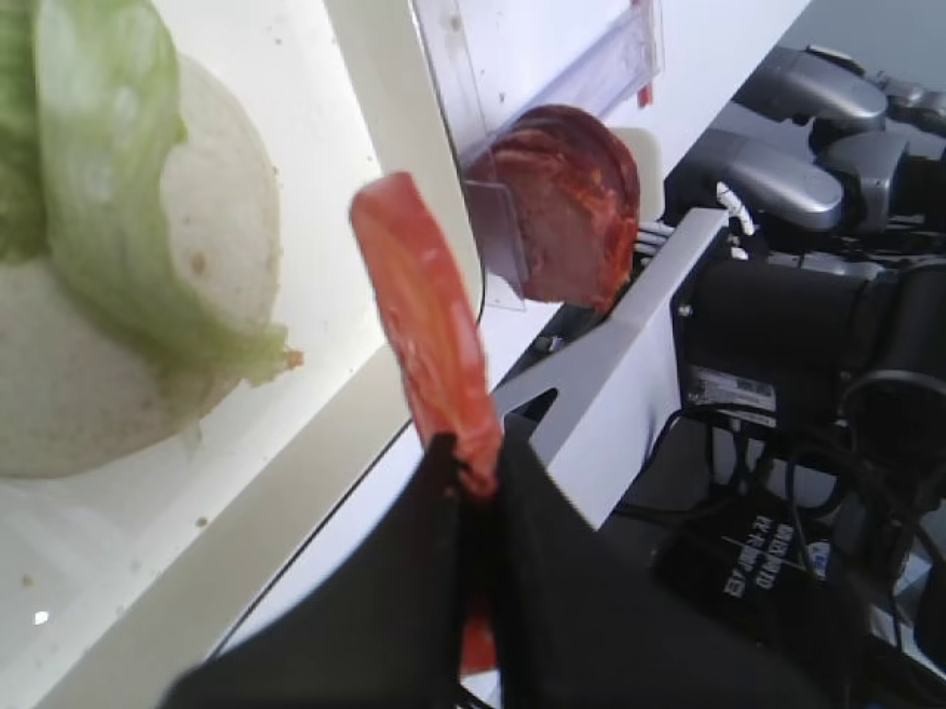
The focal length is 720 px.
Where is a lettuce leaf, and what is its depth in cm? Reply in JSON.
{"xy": [104, 177], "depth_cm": 13.5}
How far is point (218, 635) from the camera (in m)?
0.19
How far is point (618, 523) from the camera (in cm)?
49.7
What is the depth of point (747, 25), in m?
0.48
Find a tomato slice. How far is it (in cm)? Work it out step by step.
Pixel: (430, 333)
Edge pixels: (382, 178), (485, 497)
Size in the image = sqrt((485 - 382)**2 + (497 - 178)**2) = 335 px
Physical size ~ 5.1 cm
Distance = focal length * physical size / size in the image = 720 * 5.1 / 335 = 11.0 cm
